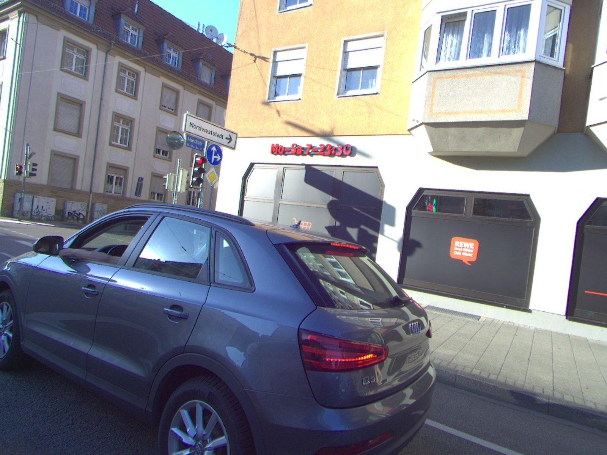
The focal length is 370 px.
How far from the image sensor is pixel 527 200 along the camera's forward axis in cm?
798

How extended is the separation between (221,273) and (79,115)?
25.9 meters

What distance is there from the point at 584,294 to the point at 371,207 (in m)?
5.07

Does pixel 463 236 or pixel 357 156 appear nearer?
pixel 463 236

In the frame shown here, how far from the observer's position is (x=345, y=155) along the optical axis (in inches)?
410

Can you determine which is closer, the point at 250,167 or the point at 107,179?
the point at 250,167

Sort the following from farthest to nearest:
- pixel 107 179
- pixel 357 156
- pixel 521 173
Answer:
pixel 107 179, pixel 357 156, pixel 521 173

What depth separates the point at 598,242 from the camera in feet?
23.8

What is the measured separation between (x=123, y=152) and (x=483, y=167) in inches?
1001

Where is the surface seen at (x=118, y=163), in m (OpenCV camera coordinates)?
(-12.83, -4.29, 27.04)

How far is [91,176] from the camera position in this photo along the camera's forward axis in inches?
1008

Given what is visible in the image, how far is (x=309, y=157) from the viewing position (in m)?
11.1

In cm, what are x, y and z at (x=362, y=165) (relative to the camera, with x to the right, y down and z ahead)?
(163, -161, 1012)

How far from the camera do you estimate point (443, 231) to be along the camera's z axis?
8898 mm

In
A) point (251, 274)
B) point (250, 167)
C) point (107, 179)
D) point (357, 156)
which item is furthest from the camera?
point (107, 179)

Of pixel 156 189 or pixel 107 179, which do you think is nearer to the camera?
pixel 107 179

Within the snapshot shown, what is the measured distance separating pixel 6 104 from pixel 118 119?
6.06m

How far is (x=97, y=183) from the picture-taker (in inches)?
1021

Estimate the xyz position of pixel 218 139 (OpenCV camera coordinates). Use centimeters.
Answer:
(-240, -240, 1086)

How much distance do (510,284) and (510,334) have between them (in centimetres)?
156

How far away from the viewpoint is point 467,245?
28.1ft

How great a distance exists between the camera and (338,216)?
10449mm

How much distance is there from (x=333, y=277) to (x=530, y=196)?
23.0 feet
